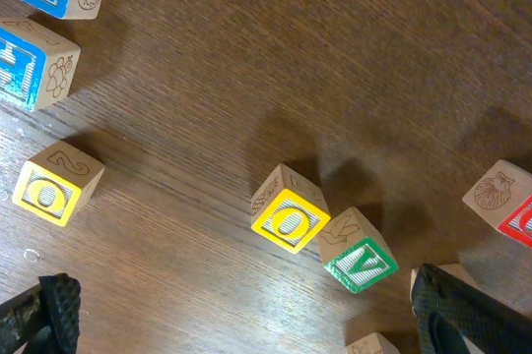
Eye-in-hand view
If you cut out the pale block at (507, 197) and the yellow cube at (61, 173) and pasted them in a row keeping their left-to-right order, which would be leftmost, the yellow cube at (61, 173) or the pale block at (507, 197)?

the yellow cube

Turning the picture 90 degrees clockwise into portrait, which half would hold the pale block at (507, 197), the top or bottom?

bottom

